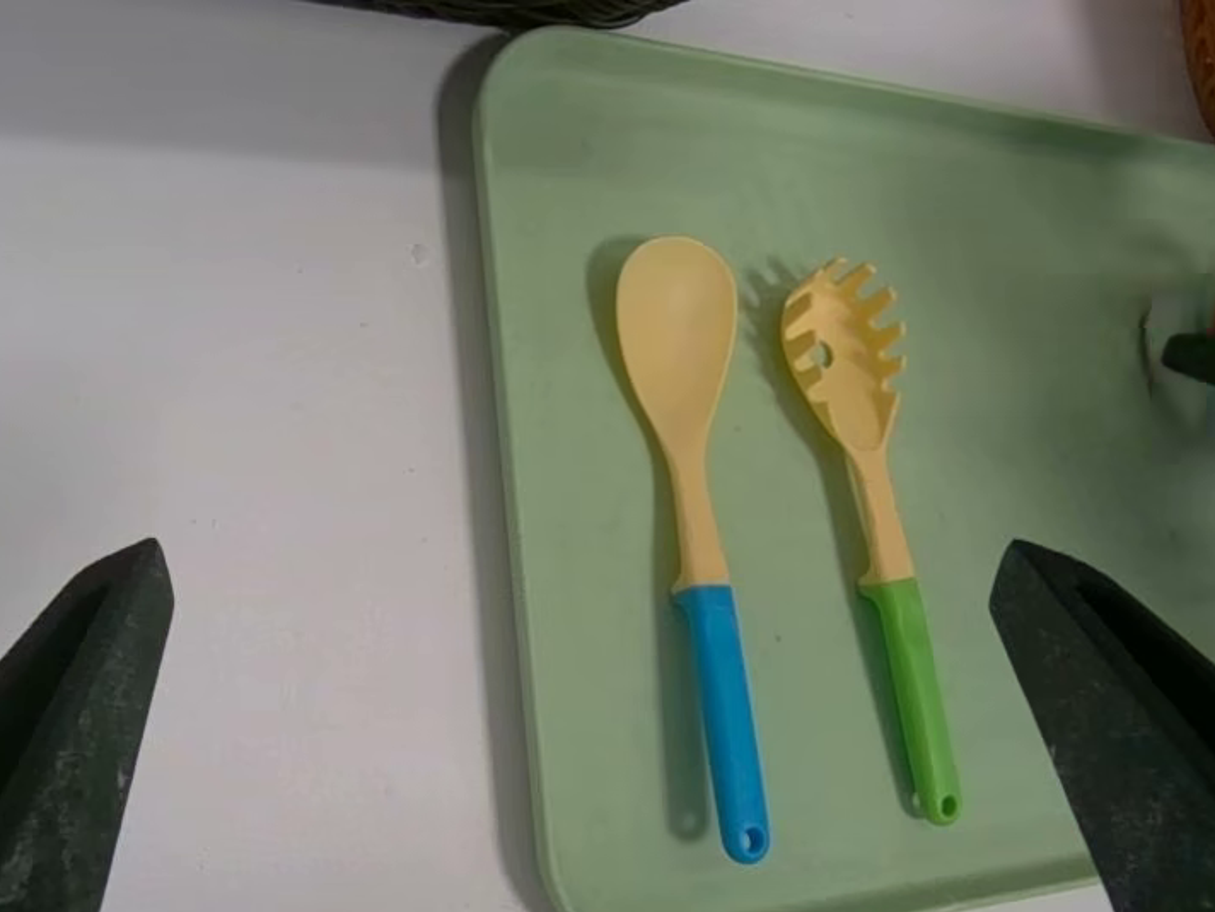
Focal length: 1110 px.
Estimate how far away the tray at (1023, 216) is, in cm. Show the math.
Physical span: about 27.1 cm
Edge pixels: (855, 80), (999, 898)
Span in the image = sqrt((999 - 855)^2 + (898 - 80)^2) = 831 px
Depth = focal length * physical span / span in the image = 1110 * 27.1 / 831 = 36.2 cm
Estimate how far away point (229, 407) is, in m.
0.283
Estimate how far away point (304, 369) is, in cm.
29.2
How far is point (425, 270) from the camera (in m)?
0.308
